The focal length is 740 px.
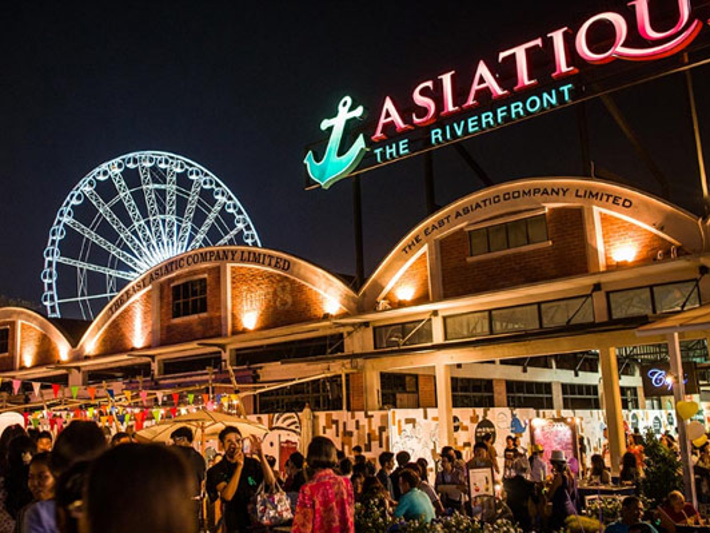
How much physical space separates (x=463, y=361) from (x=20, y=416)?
11829 mm

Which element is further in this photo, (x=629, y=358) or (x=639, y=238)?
(x=629, y=358)

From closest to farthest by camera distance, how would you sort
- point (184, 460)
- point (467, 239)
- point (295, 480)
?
1. point (184, 460)
2. point (295, 480)
3. point (467, 239)

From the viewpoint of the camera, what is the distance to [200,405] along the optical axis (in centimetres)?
1815

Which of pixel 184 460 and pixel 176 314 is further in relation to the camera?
pixel 176 314

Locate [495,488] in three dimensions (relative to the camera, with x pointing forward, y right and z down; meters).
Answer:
(13.87, 2.63, 4.14)

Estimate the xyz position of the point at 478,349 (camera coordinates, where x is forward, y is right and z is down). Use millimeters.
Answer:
(16844, 2804, 1880)

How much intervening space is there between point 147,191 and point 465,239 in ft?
54.6

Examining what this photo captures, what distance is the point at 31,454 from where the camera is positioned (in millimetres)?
5019

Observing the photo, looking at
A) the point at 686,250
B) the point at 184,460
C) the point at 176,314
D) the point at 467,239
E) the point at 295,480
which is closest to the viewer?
the point at 184,460

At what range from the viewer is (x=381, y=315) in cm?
1862

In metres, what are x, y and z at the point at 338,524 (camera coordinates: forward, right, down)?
(5.85, -0.13, 2.04)

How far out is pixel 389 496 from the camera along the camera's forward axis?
32.5ft

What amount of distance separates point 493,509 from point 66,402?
643 inches

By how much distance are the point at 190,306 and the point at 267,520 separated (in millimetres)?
17266

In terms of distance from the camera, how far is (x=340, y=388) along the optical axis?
19.9 metres

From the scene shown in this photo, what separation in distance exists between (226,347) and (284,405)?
286 cm

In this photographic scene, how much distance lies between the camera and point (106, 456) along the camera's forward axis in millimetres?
2133

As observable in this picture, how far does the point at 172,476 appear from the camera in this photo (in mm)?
2125

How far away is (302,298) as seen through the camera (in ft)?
69.2

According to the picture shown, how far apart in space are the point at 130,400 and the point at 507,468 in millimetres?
10257

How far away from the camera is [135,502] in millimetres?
2052

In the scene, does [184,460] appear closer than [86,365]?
Yes
